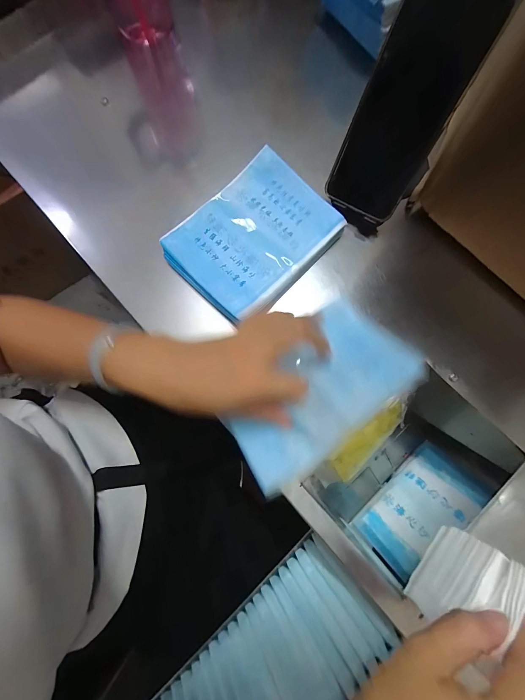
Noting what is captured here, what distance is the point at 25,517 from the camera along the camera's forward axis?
0.18m

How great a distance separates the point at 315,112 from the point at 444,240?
475mm

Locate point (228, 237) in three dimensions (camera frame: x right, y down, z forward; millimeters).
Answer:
(-37, -121, 299)

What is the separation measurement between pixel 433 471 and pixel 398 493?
2.18 inches

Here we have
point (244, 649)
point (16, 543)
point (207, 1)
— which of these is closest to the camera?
point (16, 543)

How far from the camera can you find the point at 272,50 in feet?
1.58

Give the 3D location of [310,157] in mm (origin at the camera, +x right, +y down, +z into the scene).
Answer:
(119, -477, 689)

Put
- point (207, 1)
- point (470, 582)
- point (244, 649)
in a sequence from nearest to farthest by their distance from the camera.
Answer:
point (470, 582) < point (244, 649) < point (207, 1)

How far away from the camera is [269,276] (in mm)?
291

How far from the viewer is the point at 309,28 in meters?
0.46

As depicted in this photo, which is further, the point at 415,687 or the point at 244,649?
the point at 244,649

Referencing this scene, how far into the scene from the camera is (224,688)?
0.965 feet

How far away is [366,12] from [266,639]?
0.73 meters

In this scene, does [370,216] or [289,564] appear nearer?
[370,216]

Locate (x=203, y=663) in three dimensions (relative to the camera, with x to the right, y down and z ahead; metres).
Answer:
(-0.067, 0.357, 0.317)

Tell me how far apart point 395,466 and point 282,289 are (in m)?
0.31

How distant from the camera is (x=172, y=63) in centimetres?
39.1

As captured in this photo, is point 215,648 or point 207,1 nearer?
point 215,648

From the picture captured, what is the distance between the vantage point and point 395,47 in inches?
8.86

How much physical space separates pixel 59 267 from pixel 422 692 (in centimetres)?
119.9

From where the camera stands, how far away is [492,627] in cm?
16.5

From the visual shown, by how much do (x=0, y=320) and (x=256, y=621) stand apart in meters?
0.42

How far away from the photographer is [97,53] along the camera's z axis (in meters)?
0.42
